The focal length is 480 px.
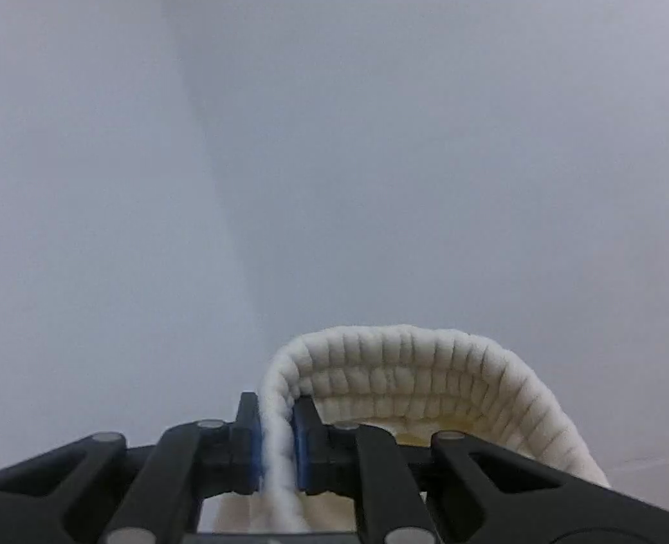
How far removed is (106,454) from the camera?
8.2cm

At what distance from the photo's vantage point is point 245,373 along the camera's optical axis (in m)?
0.744

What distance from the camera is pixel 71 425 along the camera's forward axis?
0.531 meters

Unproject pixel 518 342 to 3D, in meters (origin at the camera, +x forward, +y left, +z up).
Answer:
(0.613, -0.251, -0.089)

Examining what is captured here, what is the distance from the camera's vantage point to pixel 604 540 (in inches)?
2.14

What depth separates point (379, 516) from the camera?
67 mm

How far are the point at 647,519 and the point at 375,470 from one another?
0.170 ft

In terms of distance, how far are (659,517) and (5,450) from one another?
63.7cm

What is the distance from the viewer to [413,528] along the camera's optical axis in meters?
0.063

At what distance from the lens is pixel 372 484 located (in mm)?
79

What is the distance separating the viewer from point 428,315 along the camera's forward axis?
663 millimetres

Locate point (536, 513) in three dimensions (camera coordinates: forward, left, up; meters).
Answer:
(0.063, -0.033, -0.036)

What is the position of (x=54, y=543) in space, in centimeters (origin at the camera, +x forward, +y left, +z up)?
(5.0, 3.8, -3.7)

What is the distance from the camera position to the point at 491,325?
2.056ft

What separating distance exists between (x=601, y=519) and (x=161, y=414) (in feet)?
2.160

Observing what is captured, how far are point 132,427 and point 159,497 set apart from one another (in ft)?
1.984
